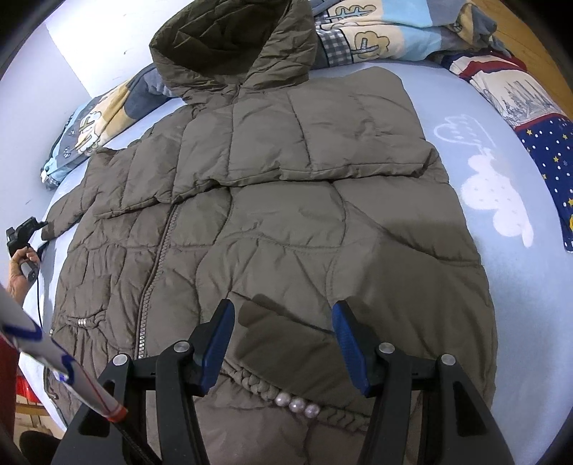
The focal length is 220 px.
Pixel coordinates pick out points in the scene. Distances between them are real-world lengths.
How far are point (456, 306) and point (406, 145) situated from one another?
0.440ft

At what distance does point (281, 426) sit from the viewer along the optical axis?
0.314ft

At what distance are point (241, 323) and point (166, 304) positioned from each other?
0.064 m

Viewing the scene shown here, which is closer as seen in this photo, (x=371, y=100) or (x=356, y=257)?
(x=356, y=257)

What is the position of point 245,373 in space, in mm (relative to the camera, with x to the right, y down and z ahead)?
(-21, 73, 112)

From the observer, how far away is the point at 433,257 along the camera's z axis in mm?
117

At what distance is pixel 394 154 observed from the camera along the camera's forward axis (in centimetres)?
15.4

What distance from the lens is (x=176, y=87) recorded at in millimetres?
291

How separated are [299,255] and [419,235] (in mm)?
82

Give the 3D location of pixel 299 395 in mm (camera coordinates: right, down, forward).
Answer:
(10, 82, 101)

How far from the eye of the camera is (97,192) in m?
0.215

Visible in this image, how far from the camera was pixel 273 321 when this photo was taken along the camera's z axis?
12.3 cm

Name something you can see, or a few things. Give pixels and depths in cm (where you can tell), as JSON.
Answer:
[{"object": "puffy brown jacket", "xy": [271, 201], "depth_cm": 16.2}, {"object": "soft blue bed", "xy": [518, 286]}]

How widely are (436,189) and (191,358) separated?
0.639 ft

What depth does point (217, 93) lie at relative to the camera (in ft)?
0.975

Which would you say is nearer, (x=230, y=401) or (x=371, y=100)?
(x=230, y=401)

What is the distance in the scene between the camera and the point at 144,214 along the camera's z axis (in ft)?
0.631
